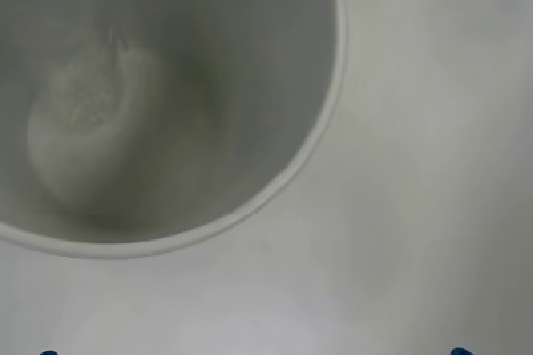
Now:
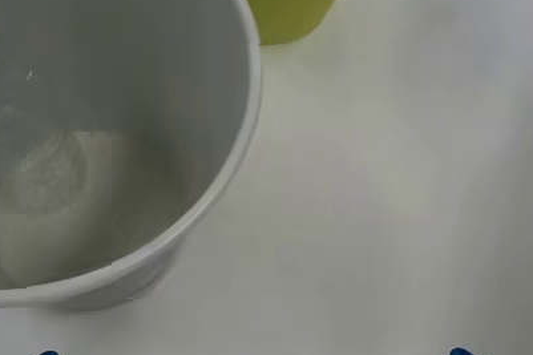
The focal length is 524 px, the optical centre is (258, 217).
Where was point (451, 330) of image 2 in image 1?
[457, 260]
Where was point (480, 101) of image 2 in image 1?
[511, 36]
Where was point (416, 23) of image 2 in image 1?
out of view
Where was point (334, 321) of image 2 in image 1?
[353, 246]
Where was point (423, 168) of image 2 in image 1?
[448, 102]
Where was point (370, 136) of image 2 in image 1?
[401, 66]
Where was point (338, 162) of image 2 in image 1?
[368, 92]
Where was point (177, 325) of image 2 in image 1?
[209, 244]
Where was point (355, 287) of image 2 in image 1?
[375, 216]
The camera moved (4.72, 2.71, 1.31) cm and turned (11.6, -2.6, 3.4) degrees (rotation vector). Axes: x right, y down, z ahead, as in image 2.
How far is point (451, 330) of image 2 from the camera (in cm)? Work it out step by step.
Same point in image 1: (457, 260)
Lens distortion: small
Without the rotation = (457, 260) rotated by (-11.6, 2.6, -3.4) degrees = (498, 358)
Shift in x = 498 - 451 = 47 px
Pixels from centre = 498 - 258 = 240 px
Depth = (focal length * move right - pixels from centre * move ahead) / shift = (524 * 4.72 - 240 * 1.31) / 47 = (2473.28 - 314.4) / 47 = 2158.88 / 47 = 45.9 cm
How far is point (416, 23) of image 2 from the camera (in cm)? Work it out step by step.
Same point in image 1: out of view, so can't triangulate
Depth ≈ 55.1 cm
